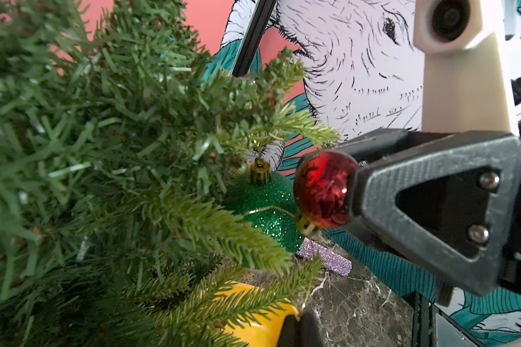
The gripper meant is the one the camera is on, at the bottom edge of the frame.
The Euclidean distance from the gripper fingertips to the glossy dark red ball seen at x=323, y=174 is 0.05 metres.
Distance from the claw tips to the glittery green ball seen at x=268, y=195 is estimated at 0.07 metres.
